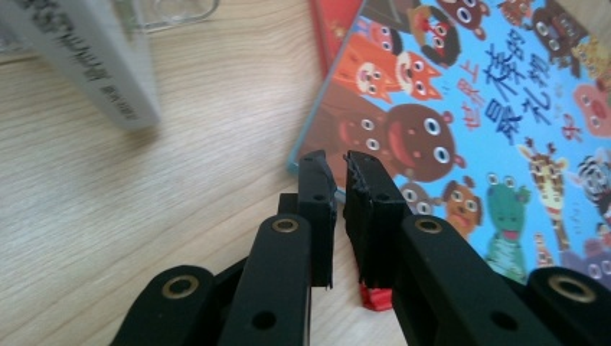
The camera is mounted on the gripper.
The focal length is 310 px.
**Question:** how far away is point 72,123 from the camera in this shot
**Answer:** Looks like 11.7 cm.

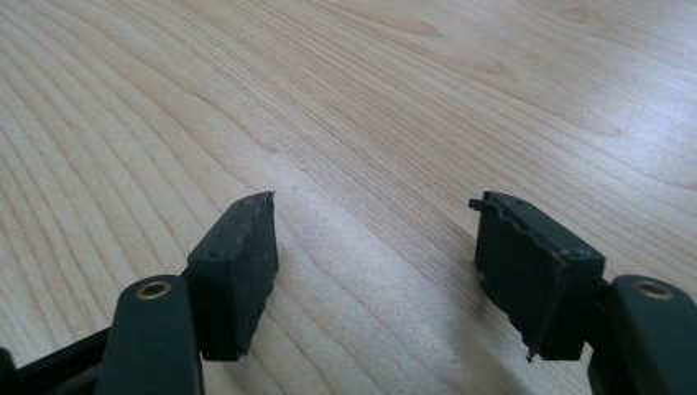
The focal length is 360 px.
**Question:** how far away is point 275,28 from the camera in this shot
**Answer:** Looks like 16.5 cm.

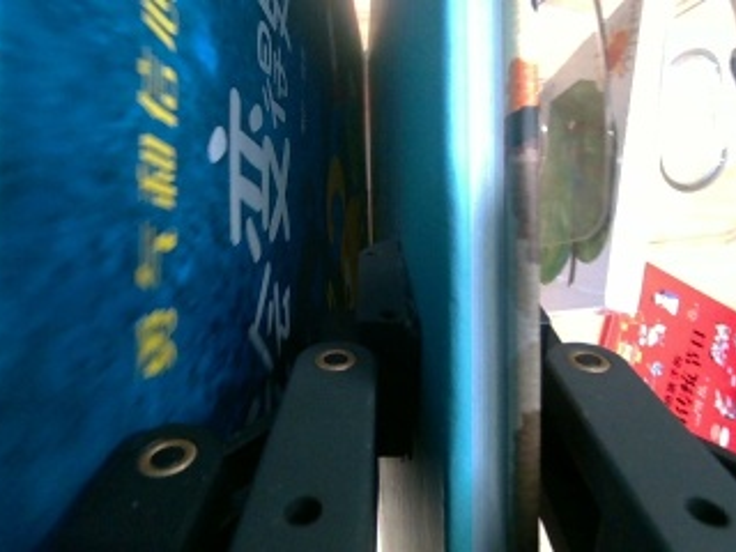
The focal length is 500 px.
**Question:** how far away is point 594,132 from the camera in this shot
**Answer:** Looks like 27.4 cm.

